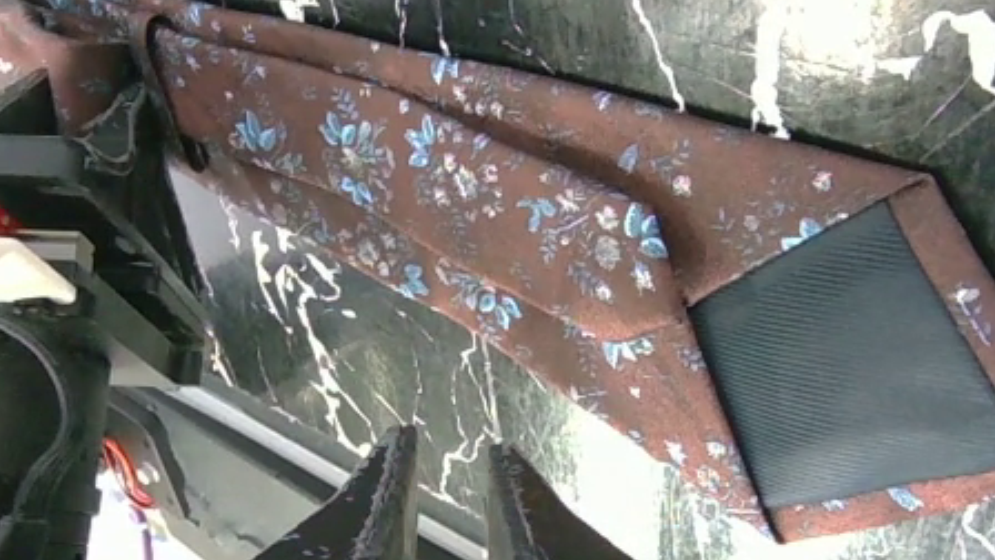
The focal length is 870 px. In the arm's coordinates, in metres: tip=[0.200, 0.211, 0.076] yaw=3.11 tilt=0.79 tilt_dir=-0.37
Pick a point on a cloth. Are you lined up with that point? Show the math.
Cloth: pixel (560, 216)
Spot straight below the gripper: (631, 322)
Error right in the image ≈ -0.020 m
Error up in the image ≈ 0.018 m
Image right, in the arm's axes = (cos(yaw), sin(yaw)) = (cos(3.11), sin(3.11)) = (-1.000, 0.032)
Image up, in the arm's axes = (-sin(yaw), cos(yaw)) = (-0.032, -1.000)
Move = error right × image right + error up × image up = -0.020 × (-1.000, 0.032) + 0.018 × (-0.032, -1.000) = (0.019, -0.019) m
Goal = tip + move = (0.200, 0.211) + (0.019, -0.019) = (0.219, 0.192) m
Length of the move = √(0.019² + (-0.019)²) = 0.027 m
Lined up (within 0.02 m)? 0.027 ≥ 0.02, so no
